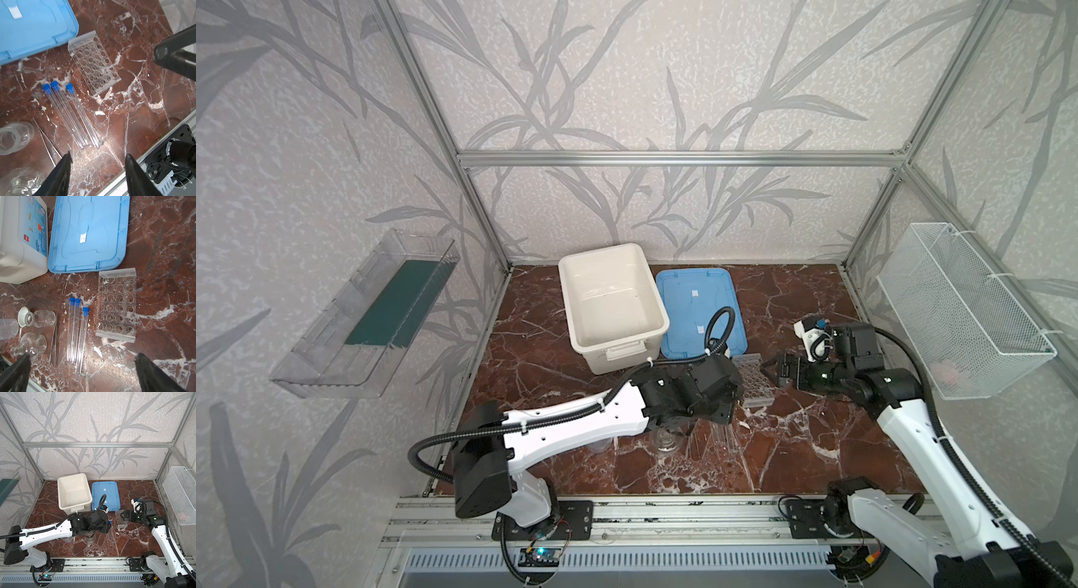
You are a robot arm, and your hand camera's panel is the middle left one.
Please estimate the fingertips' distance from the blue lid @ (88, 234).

30.7 cm

